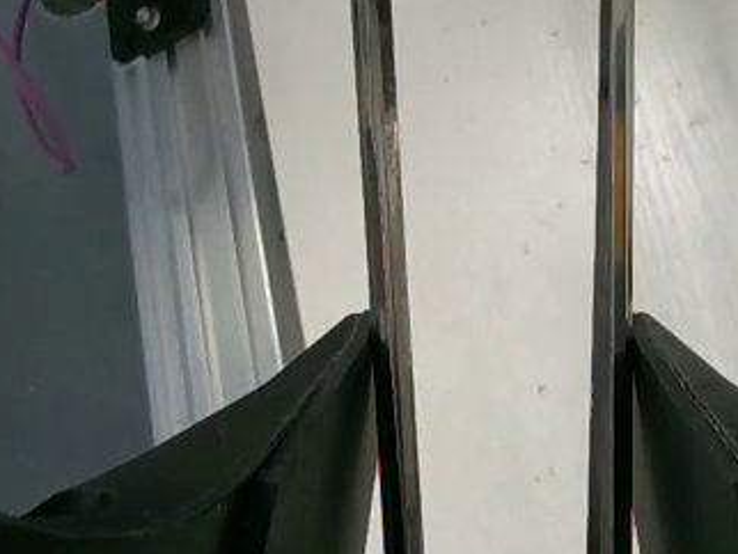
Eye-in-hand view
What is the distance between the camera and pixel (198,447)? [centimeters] 9.5 centimeters
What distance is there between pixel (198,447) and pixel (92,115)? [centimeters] 49.5 centimeters
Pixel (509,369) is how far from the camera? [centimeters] 37.3 centimeters
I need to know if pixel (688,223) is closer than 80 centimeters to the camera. yep
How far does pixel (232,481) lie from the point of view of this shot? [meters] 0.084 meters
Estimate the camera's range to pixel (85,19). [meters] 0.569 meters
